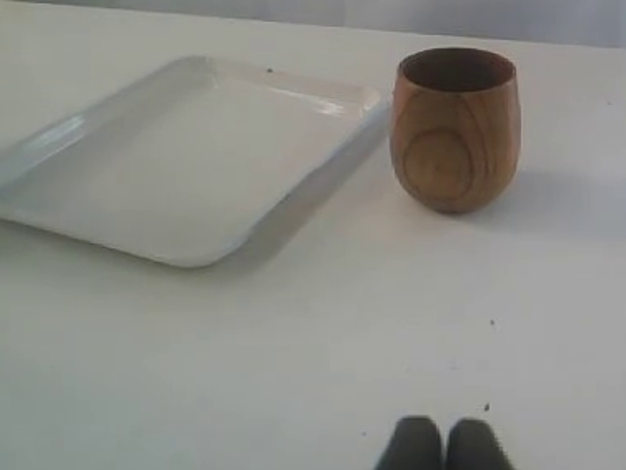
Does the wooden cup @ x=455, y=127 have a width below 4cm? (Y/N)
N
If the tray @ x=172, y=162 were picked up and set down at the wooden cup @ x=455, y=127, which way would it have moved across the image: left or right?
Right
